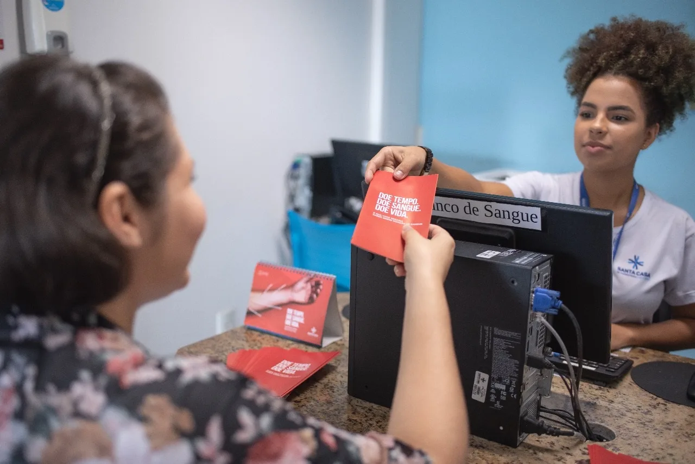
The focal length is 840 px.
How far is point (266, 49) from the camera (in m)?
2.636
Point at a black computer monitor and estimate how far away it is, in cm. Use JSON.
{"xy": [530, 234], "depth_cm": 138.0}
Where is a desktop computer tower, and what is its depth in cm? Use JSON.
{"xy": [474, 332], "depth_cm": 132.8}
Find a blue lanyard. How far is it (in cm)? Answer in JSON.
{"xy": [630, 208], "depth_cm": 192.4}
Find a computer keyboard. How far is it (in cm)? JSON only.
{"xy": [595, 368], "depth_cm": 151.5}
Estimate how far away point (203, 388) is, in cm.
99.6
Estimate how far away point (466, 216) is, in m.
1.418
